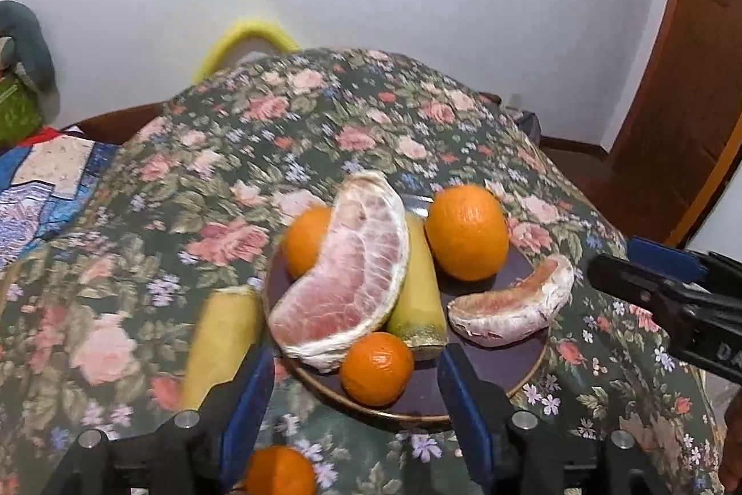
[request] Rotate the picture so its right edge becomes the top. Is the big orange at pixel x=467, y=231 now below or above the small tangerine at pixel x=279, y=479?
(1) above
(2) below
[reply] 1
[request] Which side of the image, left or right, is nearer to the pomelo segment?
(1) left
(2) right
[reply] 2
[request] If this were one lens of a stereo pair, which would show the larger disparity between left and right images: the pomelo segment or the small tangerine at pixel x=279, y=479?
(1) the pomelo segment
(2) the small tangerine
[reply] 2
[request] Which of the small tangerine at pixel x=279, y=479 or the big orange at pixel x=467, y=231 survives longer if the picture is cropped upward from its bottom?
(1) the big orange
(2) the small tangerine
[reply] 1
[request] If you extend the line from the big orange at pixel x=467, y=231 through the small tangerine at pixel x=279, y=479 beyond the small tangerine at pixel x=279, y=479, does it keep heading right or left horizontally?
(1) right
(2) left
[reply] 2
